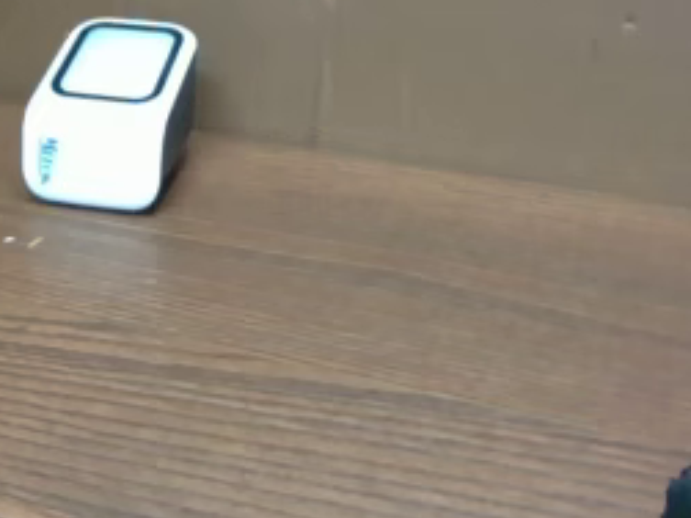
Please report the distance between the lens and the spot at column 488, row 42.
23.7in
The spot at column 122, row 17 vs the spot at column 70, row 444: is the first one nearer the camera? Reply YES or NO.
NO
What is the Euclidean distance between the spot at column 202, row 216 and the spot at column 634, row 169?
11.5in
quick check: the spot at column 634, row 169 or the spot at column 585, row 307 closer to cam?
The spot at column 585, row 307
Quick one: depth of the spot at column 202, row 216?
21.9in
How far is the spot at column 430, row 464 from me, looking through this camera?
15.2in
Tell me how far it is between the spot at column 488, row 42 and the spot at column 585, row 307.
7.8in
